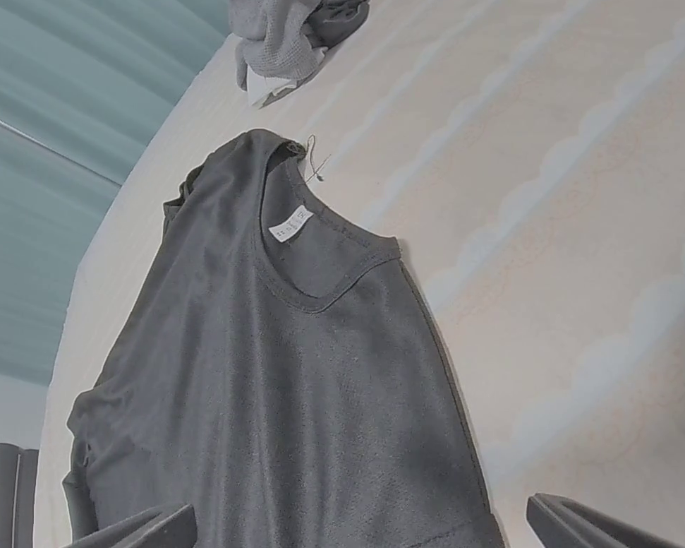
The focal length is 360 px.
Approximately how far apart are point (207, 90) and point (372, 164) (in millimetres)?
759

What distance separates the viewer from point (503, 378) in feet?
0.428

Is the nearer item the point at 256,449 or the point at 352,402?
the point at 352,402

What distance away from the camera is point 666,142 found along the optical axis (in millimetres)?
119

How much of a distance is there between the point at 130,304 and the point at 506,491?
55.3cm

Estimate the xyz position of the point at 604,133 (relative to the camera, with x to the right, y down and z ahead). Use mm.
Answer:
(118, -68, 141)

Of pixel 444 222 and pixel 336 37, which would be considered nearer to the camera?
pixel 444 222

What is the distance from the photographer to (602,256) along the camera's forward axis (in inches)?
4.84

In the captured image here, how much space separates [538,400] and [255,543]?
6.47 inches

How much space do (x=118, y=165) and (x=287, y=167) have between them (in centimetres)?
155.3

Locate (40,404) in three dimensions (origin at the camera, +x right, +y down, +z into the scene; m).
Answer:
(-2.076, 0.816, 1.950)

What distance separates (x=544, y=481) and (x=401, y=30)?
0.357 m

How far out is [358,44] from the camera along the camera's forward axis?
0.346 m

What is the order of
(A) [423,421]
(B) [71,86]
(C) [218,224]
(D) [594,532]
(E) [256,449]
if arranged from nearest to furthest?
(D) [594,532] < (A) [423,421] < (E) [256,449] < (C) [218,224] < (B) [71,86]

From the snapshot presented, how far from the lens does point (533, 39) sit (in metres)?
0.193

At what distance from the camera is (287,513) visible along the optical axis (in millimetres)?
160

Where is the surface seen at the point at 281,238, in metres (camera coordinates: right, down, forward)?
(-0.043, -0.026, 0.261)

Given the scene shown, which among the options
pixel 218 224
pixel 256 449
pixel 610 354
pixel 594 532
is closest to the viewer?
pixel 594 532

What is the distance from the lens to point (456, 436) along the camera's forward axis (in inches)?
5.00

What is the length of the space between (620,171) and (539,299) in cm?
6.7

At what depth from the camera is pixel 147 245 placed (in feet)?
1.838

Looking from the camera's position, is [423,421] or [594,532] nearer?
[594,532]

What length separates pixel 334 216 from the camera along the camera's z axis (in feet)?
0.802
